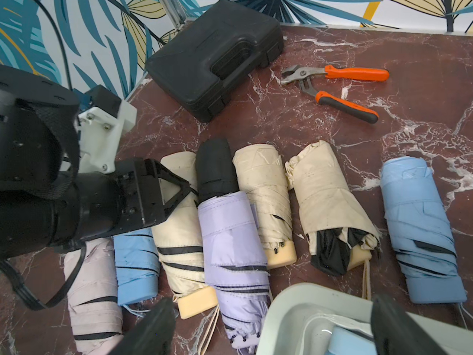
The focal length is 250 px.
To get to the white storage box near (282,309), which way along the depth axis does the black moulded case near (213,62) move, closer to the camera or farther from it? closer
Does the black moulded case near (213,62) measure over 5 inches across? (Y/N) Y
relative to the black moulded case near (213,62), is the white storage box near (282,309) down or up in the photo down
